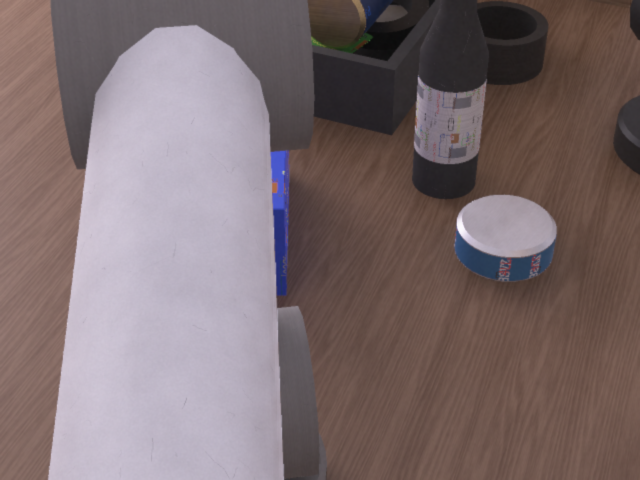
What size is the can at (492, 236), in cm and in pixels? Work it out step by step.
Real size ≈ 8.2 cm
Edges: (456, 233), (554, 243)
Size in the image = √((554 − 456)² + (243 − 233)²) = 99 px
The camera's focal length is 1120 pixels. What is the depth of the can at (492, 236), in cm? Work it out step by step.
Depth = focal length × real size ÷ size in the image = 1120 × 8.2 ÷ 99 = 92.8 cm
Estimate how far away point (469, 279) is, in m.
0.950
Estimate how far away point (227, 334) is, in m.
0.406
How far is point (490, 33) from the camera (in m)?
1.254
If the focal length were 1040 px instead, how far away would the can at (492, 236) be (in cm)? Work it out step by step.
Depth = focal length × real size ÷ size in the image = 1040 × 8.2 ÷ 99 = 86.1 cm
